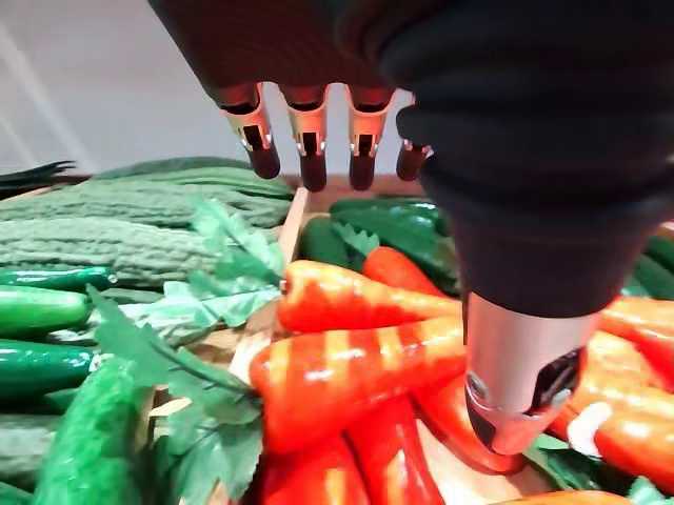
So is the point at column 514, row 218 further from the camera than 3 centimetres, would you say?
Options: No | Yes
Yes
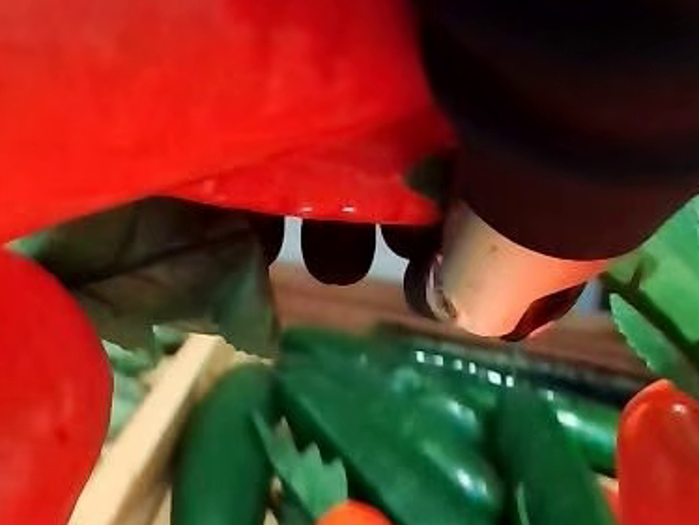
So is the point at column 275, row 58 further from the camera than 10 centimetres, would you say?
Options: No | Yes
No
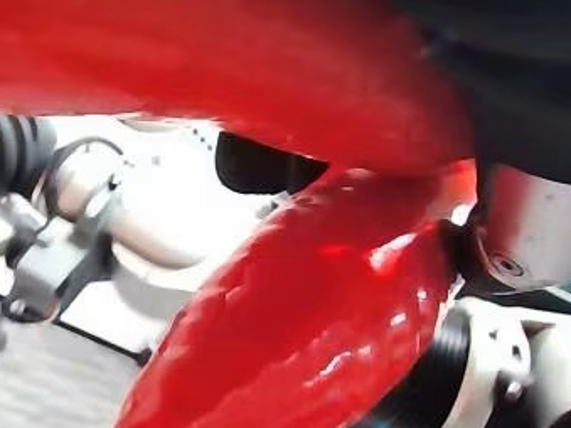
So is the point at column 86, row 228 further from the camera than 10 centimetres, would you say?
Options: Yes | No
Yes
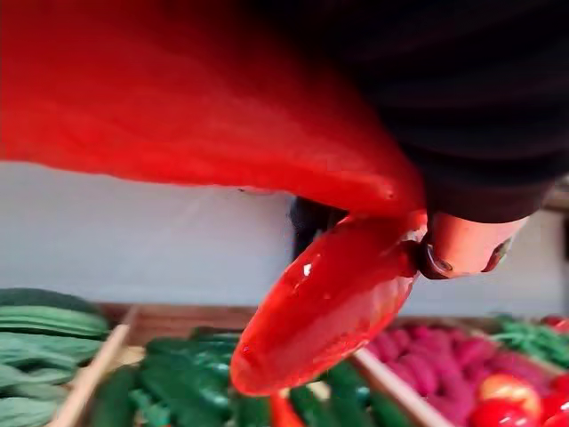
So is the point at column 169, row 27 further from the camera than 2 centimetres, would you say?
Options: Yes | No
Yes
